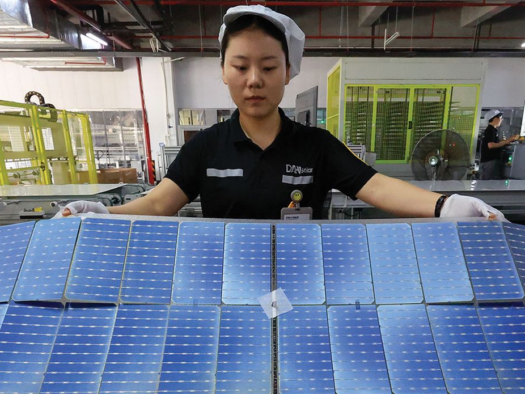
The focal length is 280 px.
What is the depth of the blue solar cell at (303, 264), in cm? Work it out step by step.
Opposite edges: (298, 223), (301, 305)
True size ≈ 23.1 cm
Size in the image = sqrt((301 - 298)^2 + (305 - 223)^2) = 82 px
Depth = focal length * true size / size in the image = 280 * 23.1 / 82 = 78.9 cm
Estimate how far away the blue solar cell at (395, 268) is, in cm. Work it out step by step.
Opposite edges: (389, 223), (399, 303)
True size ≈ 23.0 cm
Size in the image = sqrt((399 - 389)^2 + (303 - 223)^2) = 81 px
Depth = focal length * true size / size in the image = 280 * 23.0 / 81 = 79.5 cm
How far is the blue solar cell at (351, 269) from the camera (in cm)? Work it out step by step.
Opposite edges: (344, 223), (350, 304)
True size ≈ 22.8 cm
Size in the image = sqrt((350 - 344)^2 + (304 - 223)^2) = 81 px
Depth = focal length * true size / size in the image = 280 * 22.8 / 81 = 78.8 cm
